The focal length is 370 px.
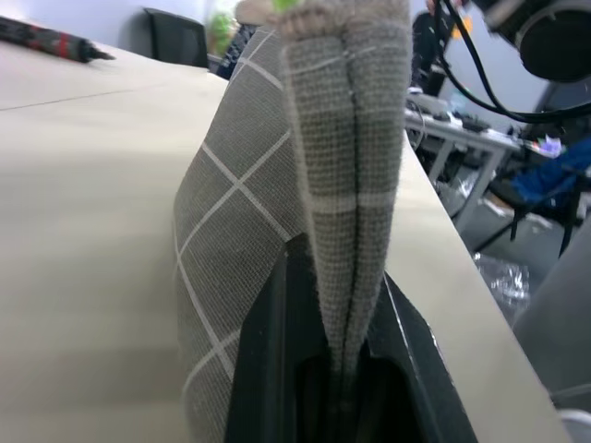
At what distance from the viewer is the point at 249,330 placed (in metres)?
0.063

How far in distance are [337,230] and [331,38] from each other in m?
0.030

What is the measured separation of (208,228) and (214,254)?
0.013m

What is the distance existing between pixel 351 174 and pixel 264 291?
0.096ft

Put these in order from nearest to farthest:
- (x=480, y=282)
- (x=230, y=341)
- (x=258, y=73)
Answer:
(x=230, y=341), (x=258, y=73), (x=480, y=282)

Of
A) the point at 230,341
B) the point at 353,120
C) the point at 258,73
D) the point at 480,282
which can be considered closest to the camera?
the point at 353,120

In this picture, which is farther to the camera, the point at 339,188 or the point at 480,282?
the point at 480,282

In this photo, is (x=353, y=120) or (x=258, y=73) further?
(x=258, y=73)

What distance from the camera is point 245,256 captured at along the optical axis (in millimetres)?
102

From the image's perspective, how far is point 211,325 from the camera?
0.324 ft

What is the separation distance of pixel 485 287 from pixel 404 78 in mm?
256

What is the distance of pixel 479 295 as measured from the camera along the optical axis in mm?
258

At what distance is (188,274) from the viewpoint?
120mm

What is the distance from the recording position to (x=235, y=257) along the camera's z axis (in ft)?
0.344

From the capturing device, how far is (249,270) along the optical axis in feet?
0.324

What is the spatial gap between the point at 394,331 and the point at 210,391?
51 mm

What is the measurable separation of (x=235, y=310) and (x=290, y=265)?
3.1 centimetres

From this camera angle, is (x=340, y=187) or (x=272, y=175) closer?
(x=340, y=187)

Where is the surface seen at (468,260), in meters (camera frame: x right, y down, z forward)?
(0.145, 0.032, 0.302)

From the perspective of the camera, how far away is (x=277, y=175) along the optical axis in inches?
4.15

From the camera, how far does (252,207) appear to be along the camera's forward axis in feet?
0.355

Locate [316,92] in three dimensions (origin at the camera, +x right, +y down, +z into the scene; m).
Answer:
(0.003, -0.020, 0.056)

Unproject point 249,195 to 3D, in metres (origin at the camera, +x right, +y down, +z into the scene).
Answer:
(-0.014, -0.008, 0.111)
